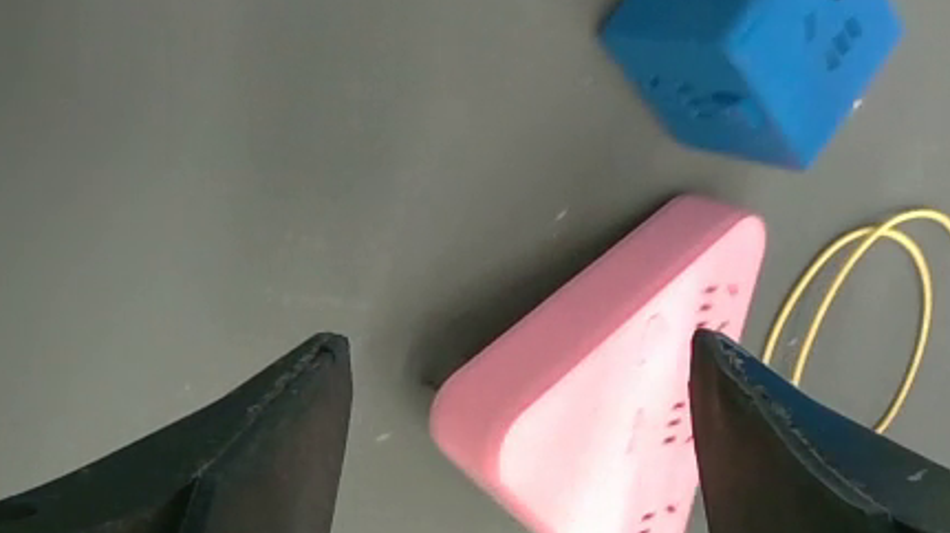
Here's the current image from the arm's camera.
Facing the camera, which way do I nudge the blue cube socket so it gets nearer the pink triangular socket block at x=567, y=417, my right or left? Right.
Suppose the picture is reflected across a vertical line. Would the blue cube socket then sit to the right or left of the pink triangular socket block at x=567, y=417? Left.
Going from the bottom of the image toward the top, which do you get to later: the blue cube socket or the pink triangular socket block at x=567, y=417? The blue cube socket.
